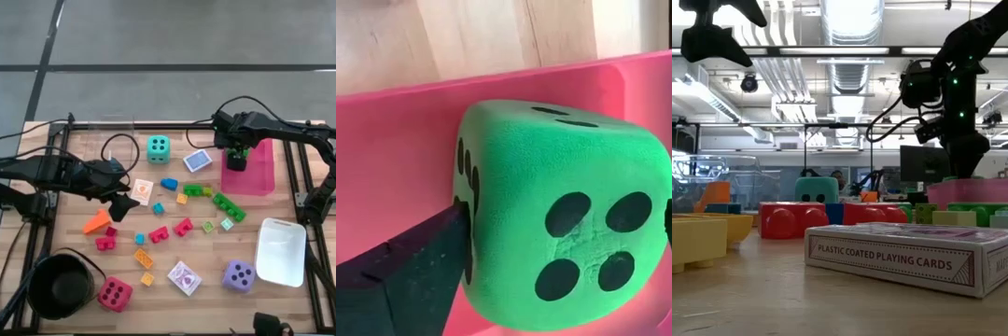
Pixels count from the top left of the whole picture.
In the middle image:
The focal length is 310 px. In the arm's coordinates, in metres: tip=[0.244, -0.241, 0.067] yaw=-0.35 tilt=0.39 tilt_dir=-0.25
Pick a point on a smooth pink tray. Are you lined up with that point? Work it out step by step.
Smooth pink tray: at (352, 148)
Where the gripper would land: (575, 217)
Gap right in the image ≈ -0.078 m
Gap up in the image ≈ 0.015 m
Image right, in the arm's axes = (cos(yaw), sin(yaw)) = (cos(-0.35), sin(-0.35)) = (0.939, -0.343)
Image up, in the arm's axes = (-sin(yaw), cos(yaw)) = (0.343, 0.939)
Move = gap right × image right + gap up × image up = -0.078 × (0.939, -0.343) + 0.015 × (0.343, 0.939) = (-0.068, 0.041) m
New position = tip + move = (0.244, -0.241) + (-0.068, 0.041) = (0.176, -0.200) m
Distance to move = √((-0.068)² + 0.041²) = 0.079 m
Lined up (within 0.02 m)? 0.079 ≥ 0.02, so no
